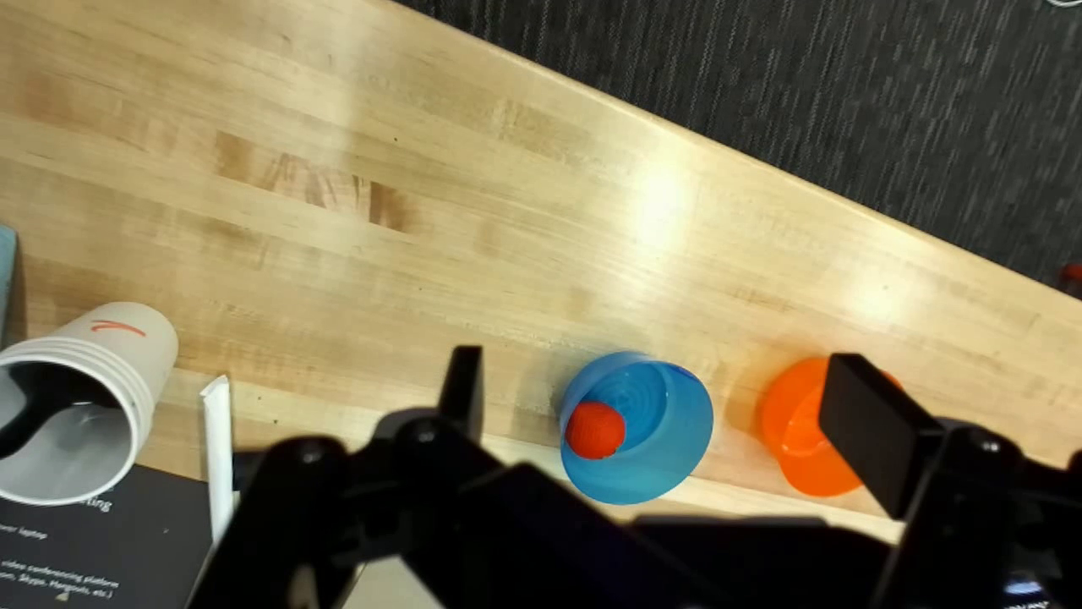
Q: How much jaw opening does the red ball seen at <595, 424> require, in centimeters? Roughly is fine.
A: 4 cm
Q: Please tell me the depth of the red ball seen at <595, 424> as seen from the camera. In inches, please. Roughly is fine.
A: 18 in
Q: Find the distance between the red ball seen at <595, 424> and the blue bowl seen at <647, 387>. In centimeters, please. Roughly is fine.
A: 7 cm
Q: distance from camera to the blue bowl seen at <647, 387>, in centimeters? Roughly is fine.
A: 50 cm
